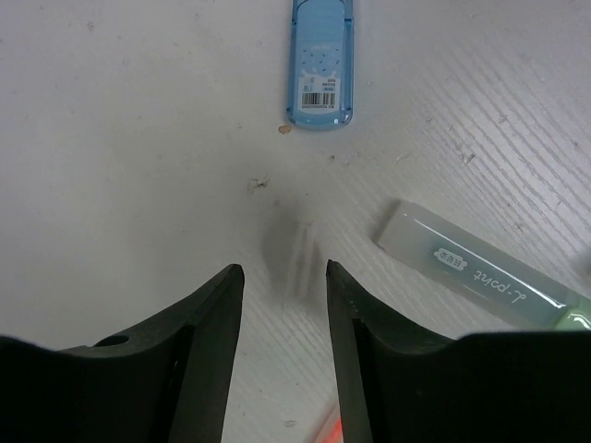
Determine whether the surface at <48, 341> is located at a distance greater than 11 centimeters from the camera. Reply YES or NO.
YES
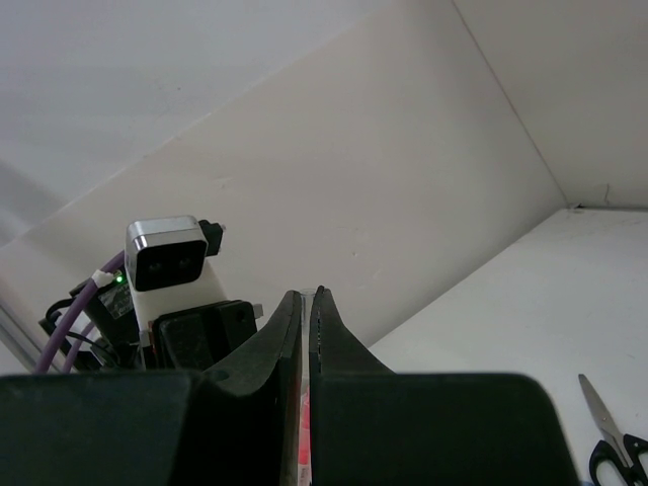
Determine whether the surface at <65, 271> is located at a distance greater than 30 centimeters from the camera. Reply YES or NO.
YES
